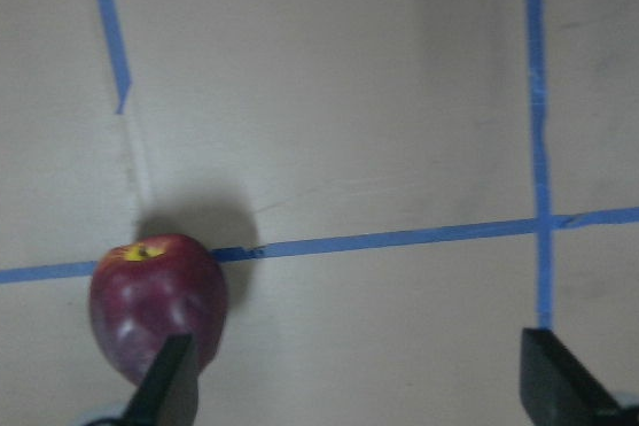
For alignment with the red apple at 158,287, would you move the gripper left or right?
=> left
Along the approach vector, what's the offset from the TCP to the red apple at 158,287?
=> 13.1 cm
